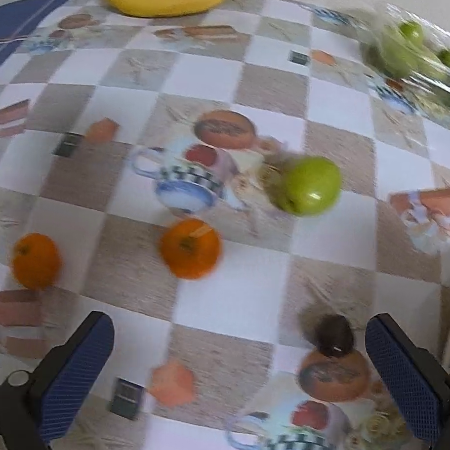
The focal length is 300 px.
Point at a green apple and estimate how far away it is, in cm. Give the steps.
Location: (309, 190)
Opposite edges: (281, 179), (340, 193)
Apparent size = sqrt((340 - 281)^2 + (193 - 179)^2) = 61 px
Physical size: about 4.1 cm
Distance from the camera = focal length * physical size / apparent size = 300 * 4.1 / 61 = 20.2 cm
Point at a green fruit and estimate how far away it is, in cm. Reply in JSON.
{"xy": [449, 56], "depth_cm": 29.7}
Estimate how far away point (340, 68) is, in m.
0.29
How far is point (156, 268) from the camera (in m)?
0.19
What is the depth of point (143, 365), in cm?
16.8
